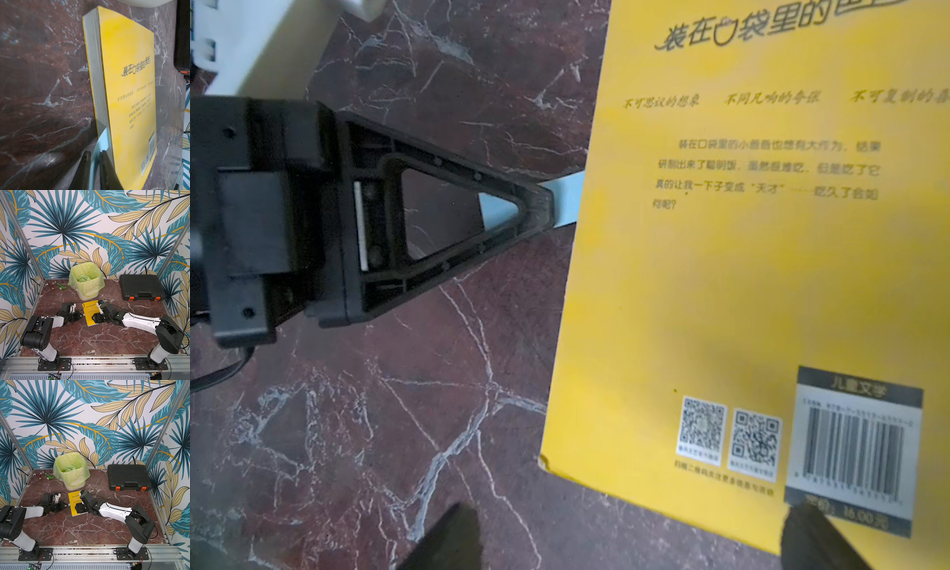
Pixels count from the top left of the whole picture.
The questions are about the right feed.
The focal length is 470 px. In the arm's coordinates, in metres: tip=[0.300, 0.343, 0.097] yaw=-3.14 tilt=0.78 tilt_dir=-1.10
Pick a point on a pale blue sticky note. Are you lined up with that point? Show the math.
Pale blue sticky note: pixel (570, 198)
Going straight down, the gripper lands at: (714, 468)
Error right in the picture: about -0.062 m
Error up in the picture: about 0.096 m
Picture right, in the arm's axes = (cos(yaw), sin(yaw)) = (cos(-3.14), sin(-3.14)) = (-1.000, -0.002)
Picture up, in the arm's axes = (-sin(yaw), cos(yaw)) = (0.002, -1.000)
Move = error right * picture right + error up * picture up = -0.062 * (-1.000, -0.002) + 0.096 * (0.002, -1.000) = (0.062, -0.096) m
Goal = tip + move = (0.300, 0.343) + (0.062, -0.096) = (0.362, 0.247) m
Distance to move = sqrt(0.062^2 + (-0.096)^2) = 0.114 m
Lined up (within 0.02 m)? 0.114 >= 0.02, so no
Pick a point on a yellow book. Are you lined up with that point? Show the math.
Yellow book: pixel (806, 244)
Going straight down, the gripper lands at: (714, 468)
Error right in the picture: about 0.032 m
Error up in the picture: about 0.066 m
Picture right, in the arm's axes = (cos(yaw), sin(yaw)) = (cos(-3.14), sin(-3.14)) = (-1.000, -0.002)
Picture up, in the arm's axes = (-sin(yaw), cos(yaw)) = (0.002, -1.000)
Move = error right * picture right + error up * picture up = 0.032 * (-1.000, -0.002) + 0.066 * (0.002, -1.000) = (-0.032, -0.066) m
Goal = tip + move = (0.300, 0.343) + (-0.032, -0.066) = (0.268, 0.277) m
Distance to move = sqrt((-0.032)^2 + (-0.066)^2) = 0.073 m
Lined up (within 0.02 m)? 0.073 >= 0.02, so no
